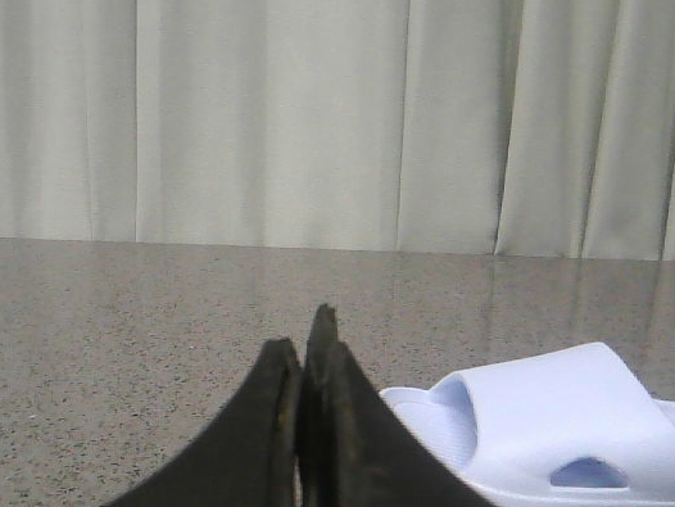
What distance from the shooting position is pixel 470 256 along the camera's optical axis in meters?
0.75

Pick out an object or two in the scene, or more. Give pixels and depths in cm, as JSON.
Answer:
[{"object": "counter", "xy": [94, 349], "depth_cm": 44.6}, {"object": "slipper", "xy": [567, 456], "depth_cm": 27.1}]

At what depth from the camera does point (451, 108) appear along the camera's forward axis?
706 millimetres

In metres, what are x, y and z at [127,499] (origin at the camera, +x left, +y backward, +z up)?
(0.022, -0.065, -0.026)

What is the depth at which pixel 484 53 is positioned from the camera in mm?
693

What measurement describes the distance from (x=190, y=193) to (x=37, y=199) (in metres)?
0.18

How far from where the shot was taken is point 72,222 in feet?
2.43

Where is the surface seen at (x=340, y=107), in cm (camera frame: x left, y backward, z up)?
(-0.4, -70.7, 16.5)

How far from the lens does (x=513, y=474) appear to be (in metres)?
0.27

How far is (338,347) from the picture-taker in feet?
0.39

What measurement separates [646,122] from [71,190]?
2.172 feet

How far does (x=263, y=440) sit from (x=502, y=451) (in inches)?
8.69

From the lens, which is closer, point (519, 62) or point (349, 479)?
point (349, 479)

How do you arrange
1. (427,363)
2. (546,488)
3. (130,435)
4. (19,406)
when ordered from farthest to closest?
(427,363), (19,406), (130,435), (546,488)

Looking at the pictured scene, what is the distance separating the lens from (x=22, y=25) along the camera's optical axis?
2.226ft

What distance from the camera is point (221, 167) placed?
2.384 ft

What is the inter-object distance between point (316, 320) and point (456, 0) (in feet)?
2.06

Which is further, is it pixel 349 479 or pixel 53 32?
pixel 53 32
